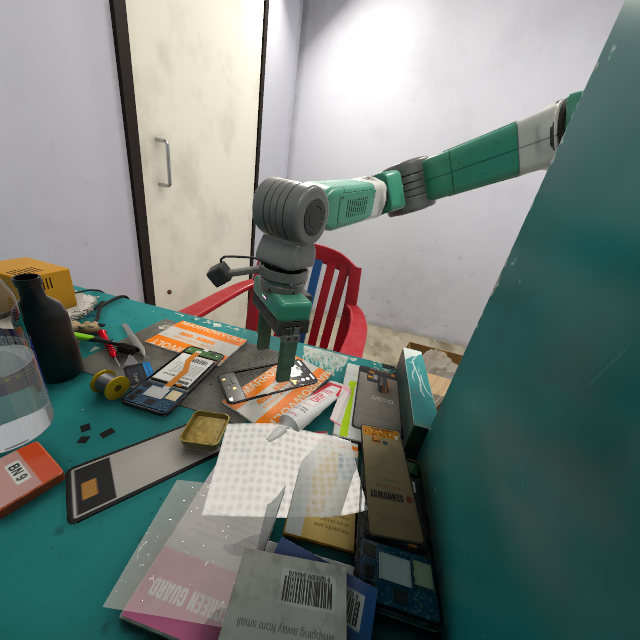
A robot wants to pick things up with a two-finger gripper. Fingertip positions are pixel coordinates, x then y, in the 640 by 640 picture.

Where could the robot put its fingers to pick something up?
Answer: [[87, 384], [125, 399]]

